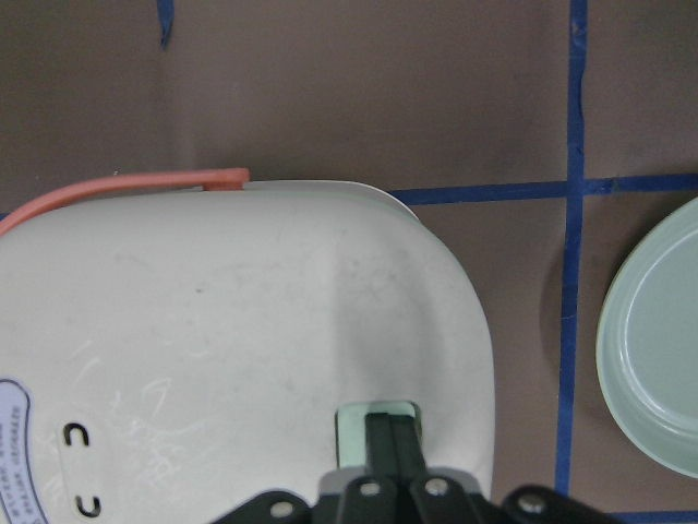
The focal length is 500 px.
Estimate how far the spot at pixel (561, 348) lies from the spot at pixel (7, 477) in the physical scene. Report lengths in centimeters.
30.6 cm or so.

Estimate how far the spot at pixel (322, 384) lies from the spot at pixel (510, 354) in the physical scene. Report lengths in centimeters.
22.3 cm or so.

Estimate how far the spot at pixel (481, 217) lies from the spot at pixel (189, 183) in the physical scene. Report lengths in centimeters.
19.4 cm or so.

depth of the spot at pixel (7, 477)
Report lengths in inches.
Its depth is about 6.3 in.

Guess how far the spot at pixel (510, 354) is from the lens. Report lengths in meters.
It's roughly 0.339 m from the lens.

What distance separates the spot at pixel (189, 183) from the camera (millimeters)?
Roughly 189 mm from the viewpoint.

